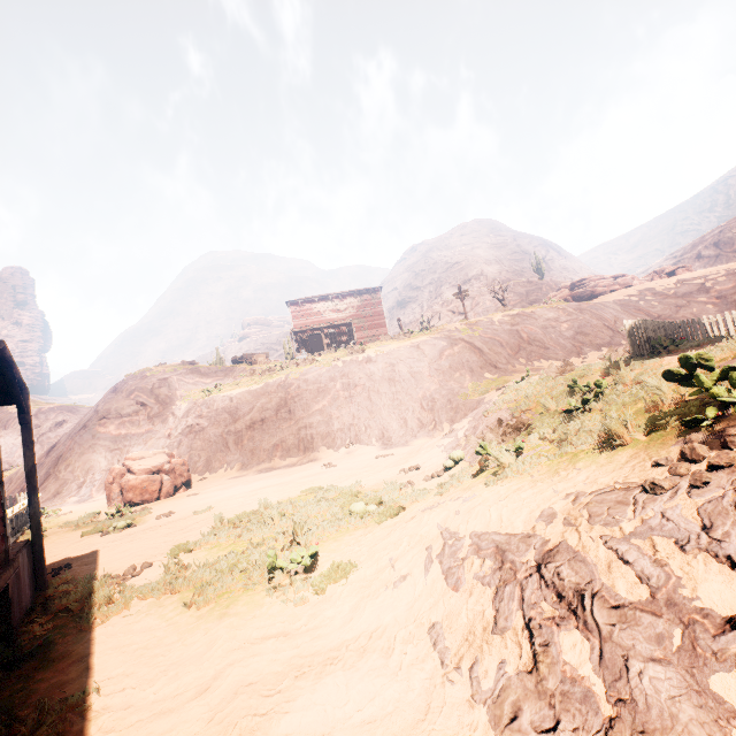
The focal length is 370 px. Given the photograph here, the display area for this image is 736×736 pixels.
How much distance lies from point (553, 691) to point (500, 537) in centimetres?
133

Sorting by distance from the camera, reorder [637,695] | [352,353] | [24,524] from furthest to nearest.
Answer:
[352,353], [24,524], [637,695]

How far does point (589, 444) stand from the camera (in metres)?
4.49

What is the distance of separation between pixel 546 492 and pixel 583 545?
1.02 meters

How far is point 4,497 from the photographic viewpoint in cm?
501

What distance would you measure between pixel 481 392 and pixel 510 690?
16.6 m

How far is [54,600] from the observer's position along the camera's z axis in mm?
5688

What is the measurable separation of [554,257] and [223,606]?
78.9 m

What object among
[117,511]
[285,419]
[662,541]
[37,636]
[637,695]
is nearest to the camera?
[637,695]

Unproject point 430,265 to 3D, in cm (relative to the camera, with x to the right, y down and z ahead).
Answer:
(1236, -2029, 7256)

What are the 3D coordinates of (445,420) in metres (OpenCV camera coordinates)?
(3.82, 2.57, 18.11)

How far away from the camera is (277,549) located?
6.26 metres

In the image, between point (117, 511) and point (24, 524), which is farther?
point (24, 524)

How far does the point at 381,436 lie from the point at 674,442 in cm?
1538

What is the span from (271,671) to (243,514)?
595cm

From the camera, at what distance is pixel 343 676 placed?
10.1ft

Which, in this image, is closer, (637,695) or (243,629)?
(637,695)

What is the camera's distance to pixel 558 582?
8.70 ft

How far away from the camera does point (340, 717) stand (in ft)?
8.80

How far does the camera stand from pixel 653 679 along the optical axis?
1933 mm

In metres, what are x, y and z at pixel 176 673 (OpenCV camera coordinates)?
(-1.85, 2.95, 3.56)

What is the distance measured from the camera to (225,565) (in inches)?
223
